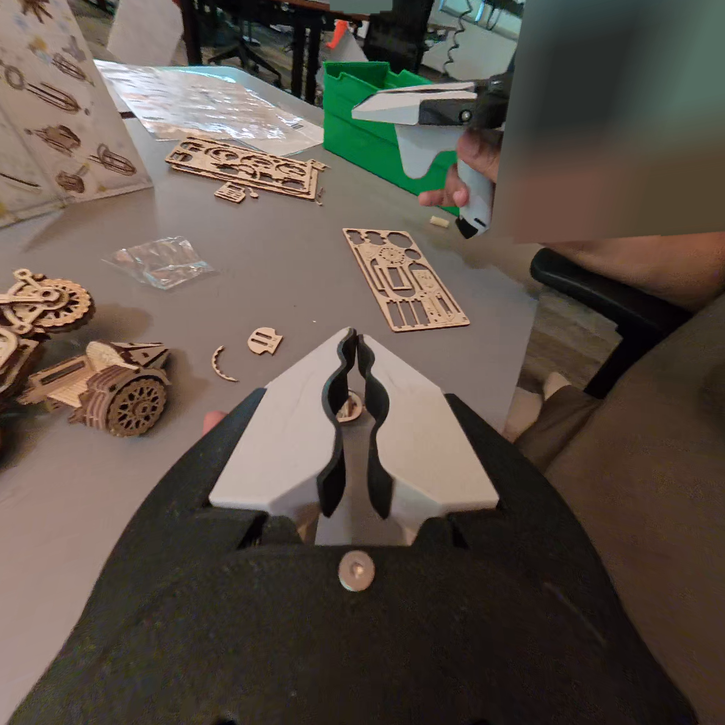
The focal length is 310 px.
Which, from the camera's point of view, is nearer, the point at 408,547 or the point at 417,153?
the point at 408,547

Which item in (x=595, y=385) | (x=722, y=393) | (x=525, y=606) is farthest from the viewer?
(x=595, y=385)

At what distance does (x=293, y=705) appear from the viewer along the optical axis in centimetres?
3.8

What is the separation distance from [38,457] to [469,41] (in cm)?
689.0

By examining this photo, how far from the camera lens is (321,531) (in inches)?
6.73

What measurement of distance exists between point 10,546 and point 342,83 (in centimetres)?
56.9

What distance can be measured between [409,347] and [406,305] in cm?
5.6

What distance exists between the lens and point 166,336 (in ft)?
0.731

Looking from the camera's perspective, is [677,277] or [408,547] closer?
[408,547]

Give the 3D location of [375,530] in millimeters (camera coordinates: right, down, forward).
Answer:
(8, 98, 178)

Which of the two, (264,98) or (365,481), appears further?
(264,98)

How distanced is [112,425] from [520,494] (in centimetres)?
18.6

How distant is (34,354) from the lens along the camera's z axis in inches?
6.60

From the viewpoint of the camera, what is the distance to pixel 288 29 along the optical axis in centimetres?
451.5

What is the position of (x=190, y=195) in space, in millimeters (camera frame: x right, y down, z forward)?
(-188, -183, 336)

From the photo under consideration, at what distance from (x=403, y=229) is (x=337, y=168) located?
6.64 inches

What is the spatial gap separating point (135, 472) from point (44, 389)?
0.062 metres

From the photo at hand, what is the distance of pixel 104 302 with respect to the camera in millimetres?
227

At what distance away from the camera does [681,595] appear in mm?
136

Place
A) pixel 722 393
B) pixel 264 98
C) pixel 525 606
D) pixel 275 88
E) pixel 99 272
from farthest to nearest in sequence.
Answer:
pixel 275 88 → pixel 264 98 → pixel 99 272 → pixel 722 393 → pixel 525 606

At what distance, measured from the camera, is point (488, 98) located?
0.220 metres

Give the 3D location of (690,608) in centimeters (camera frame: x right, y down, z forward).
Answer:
(14.2, 10.7, 13.1)

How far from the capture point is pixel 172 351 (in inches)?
8.52
